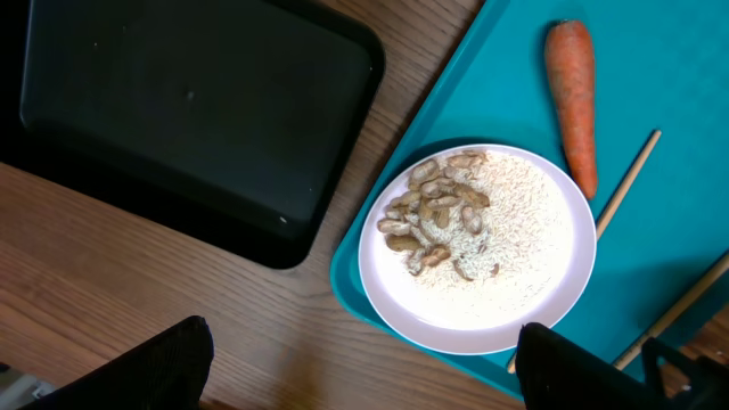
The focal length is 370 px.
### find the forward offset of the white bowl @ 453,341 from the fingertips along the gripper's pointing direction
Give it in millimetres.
170 mm.

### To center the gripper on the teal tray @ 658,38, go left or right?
Right.

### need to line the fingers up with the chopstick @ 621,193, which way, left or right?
Right.

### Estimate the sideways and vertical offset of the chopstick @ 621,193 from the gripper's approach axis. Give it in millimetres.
200 mm right, then 45 mm down.

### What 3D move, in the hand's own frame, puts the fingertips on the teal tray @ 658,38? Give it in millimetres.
203 mm right, then 65 mm up, then 209 mm forward.

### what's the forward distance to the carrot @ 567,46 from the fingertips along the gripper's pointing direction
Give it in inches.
7.4 in.

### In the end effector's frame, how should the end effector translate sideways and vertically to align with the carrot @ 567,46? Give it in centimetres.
13.1 cm right, then 6.0 cm up.

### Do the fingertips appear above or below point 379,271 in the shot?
Below.

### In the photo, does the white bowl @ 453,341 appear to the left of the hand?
No.

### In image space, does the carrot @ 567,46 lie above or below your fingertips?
Above.

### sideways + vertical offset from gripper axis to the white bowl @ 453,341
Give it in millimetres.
78 mm right, then 179 mm down.

